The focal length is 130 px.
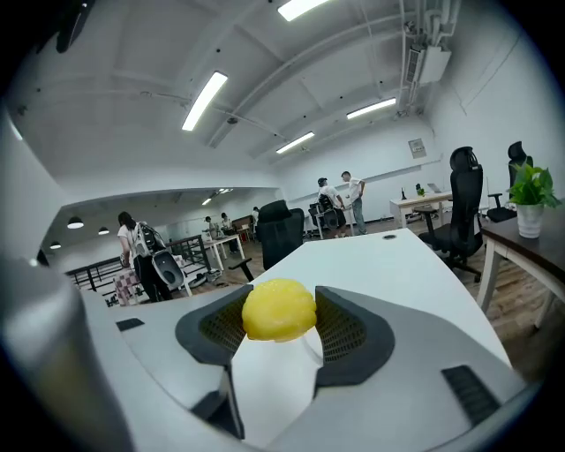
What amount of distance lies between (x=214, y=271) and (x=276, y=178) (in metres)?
4.274

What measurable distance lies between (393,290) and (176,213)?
712.6 cm

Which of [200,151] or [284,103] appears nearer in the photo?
[284,103]

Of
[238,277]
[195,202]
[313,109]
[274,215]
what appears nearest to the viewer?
[274,215]

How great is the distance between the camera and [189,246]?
3.355m

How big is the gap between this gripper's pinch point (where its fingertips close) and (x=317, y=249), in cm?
60.9

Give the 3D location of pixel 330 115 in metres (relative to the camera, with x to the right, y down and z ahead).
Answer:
(1.210, -2.780, 2.839)

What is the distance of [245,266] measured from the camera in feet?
3.780

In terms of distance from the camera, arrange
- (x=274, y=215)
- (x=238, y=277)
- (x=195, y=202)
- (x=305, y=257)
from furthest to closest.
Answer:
(x=195, y=202) > (x=238, y=277) > (x=274, y=215) > (x=305, y=257)

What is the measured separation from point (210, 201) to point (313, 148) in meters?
5.104

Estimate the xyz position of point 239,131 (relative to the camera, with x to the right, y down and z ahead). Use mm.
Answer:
(-1221, -2503, 3177)

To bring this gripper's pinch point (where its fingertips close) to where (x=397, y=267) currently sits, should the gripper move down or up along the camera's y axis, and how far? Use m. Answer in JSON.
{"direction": "down", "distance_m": 0.078}

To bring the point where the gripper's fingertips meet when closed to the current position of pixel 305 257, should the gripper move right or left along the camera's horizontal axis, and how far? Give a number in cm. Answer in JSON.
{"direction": "right", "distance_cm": 11.0}

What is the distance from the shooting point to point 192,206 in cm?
568.9

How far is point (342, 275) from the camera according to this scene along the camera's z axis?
1.221 feet

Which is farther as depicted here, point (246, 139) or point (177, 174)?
point (246, 139)

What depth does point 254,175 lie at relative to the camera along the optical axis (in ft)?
15.306

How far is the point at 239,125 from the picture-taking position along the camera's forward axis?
2967 mm

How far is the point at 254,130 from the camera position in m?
3.301

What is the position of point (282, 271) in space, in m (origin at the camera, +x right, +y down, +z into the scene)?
(-0.008, 0.201, 0.523)

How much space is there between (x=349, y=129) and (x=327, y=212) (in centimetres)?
283.7

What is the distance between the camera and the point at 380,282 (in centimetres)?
27.6

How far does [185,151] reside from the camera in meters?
2.847

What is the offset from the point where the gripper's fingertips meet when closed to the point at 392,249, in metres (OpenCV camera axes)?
(0.407, 0.049, 0.304)

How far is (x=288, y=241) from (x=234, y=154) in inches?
161.79

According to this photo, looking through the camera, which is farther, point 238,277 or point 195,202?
point 195,202

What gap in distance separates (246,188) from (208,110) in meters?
2.656
